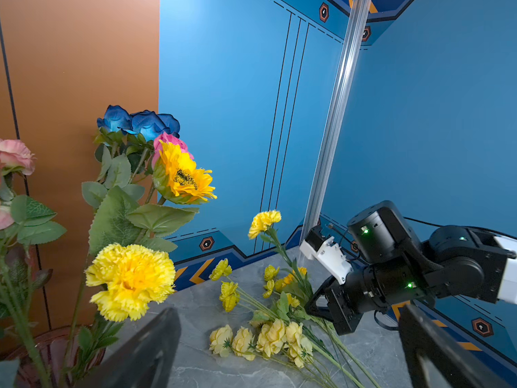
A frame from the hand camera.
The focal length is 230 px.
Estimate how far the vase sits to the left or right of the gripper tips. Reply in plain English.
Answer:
11.6 inches left.
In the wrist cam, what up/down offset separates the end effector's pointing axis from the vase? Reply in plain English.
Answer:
Move 7.8 inches down.
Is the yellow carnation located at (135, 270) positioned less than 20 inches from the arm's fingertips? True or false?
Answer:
True
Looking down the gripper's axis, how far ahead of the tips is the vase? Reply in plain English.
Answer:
4.3 inches in the pointing direction.
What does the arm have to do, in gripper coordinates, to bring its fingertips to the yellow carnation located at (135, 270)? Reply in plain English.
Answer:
It's 5.6 inches left, 2.7 inches down and 3.6 inches forward.
